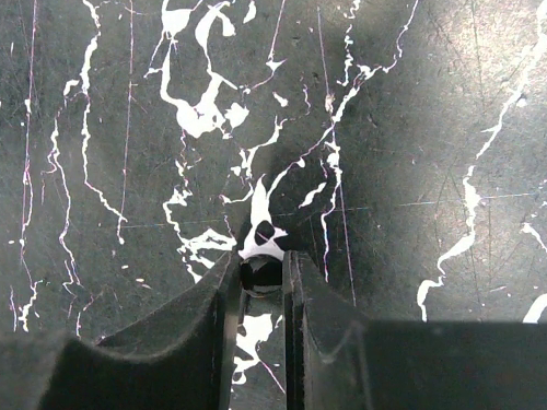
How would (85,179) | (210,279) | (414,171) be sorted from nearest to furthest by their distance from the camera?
(210,279), (414,171), (85,179)

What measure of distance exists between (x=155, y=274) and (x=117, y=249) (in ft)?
0.059

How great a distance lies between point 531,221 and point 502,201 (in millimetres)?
11

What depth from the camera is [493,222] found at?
0.131 m

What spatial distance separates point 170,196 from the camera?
156mm

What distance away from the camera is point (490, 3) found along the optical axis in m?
0.112

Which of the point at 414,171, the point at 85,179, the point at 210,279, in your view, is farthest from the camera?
the point at 85,179

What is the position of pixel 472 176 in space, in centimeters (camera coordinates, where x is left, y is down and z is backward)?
(-6.0, -0.9, -12.8)

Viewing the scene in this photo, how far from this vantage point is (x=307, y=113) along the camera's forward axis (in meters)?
0.134

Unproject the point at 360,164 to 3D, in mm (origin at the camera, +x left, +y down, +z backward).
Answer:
(-27, -13, -135)

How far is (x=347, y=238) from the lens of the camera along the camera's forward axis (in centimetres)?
14.5

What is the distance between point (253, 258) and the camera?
0.155 meters

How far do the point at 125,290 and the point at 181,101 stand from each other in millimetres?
83

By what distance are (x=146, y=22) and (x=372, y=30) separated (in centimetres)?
7.0

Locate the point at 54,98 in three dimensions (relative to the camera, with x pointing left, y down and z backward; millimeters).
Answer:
(78, -37, -154)

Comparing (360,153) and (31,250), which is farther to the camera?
(31,250)

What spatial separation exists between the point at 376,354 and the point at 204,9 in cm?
12.5

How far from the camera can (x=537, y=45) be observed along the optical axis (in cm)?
11.2

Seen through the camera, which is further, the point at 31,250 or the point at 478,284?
the point at 31,250

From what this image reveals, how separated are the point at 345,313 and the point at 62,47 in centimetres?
12.8

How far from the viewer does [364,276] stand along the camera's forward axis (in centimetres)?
14.8

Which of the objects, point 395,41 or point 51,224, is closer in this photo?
point 395,41

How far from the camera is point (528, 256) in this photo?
0.132 metres
